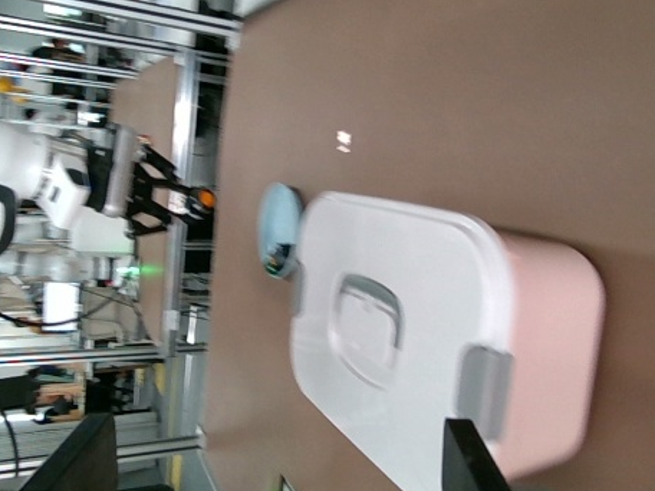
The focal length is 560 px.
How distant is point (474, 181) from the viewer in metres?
0.623

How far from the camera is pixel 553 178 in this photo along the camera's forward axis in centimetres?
52.8

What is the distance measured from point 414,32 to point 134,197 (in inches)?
16.46

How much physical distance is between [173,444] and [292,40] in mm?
1152

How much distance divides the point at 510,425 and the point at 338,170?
575mm

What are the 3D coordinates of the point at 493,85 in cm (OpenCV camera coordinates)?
(18.0, -17.4, 60.0)

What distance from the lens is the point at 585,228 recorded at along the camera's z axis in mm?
495

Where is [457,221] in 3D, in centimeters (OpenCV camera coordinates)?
(9.9, -1.8, 42.5)

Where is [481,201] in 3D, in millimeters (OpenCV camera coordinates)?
(170, -48, 613)

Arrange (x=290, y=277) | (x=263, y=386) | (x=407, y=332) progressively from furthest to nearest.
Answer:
(x=263, y=386)
(x=290, y=277)
(x=407, y=332)

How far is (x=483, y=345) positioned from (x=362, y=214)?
0.192m

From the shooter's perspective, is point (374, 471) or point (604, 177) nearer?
point (604, 177)

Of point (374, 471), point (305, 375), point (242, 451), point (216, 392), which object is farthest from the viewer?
point (216, 392)

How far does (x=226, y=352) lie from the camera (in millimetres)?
1415

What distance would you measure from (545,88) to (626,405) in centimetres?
29.7

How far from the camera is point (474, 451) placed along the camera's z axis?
129 mm

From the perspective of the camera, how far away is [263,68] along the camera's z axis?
1.236m

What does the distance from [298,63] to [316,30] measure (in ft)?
0.286

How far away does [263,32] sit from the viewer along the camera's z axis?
4.077 feet

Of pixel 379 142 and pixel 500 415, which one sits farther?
pixel 379 142

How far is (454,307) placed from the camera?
1.370 feet

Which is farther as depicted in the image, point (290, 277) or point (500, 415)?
point (290, 277)

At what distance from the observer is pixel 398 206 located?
0.493 m
